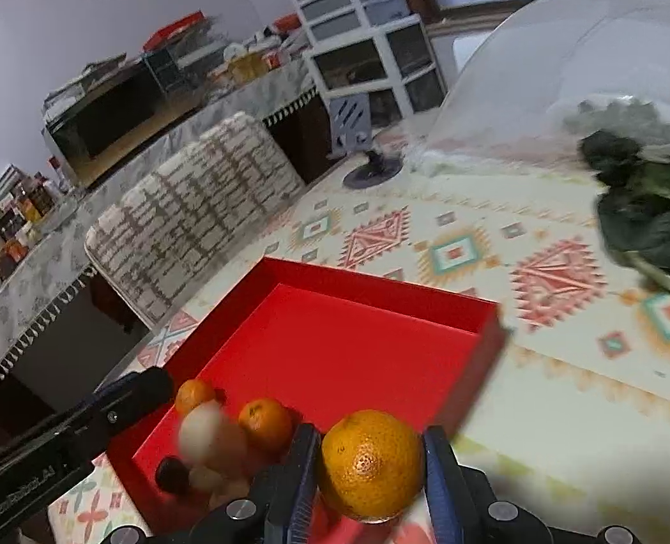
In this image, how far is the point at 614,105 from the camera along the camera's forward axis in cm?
36.2

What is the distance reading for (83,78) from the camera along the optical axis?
1.000 m

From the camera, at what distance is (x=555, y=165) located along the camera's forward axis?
363 millimetres

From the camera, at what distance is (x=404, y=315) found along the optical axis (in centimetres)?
28.3

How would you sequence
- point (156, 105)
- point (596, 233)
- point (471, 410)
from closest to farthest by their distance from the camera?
point (471, 410) → point (596, 233) → point (156, 105)

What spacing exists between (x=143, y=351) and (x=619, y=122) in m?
0.618

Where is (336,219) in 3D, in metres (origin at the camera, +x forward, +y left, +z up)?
(0.450, -0.001, 0.060)

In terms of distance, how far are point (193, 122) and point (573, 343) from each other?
1308mm

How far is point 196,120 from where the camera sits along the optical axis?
1.216 meters

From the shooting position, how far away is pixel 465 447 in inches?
7.50

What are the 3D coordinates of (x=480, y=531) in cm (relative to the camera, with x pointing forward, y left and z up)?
(6.0, -2.8, -4.9)

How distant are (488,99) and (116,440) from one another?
1.670 ft

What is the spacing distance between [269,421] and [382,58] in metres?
1.322

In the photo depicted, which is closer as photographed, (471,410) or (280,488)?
(280,488)

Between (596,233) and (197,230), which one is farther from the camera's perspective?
(197,230)

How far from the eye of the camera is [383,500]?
91mm

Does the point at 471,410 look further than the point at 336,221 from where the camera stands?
No

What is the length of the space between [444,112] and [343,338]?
0.305 meters

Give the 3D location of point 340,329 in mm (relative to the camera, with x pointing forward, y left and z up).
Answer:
(301, -4, -45)

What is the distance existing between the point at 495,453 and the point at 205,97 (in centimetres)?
149.8

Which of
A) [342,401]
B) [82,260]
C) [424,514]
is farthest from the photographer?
[82,260]

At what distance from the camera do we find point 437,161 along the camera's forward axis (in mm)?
443

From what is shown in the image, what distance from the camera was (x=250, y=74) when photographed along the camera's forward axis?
1.357m
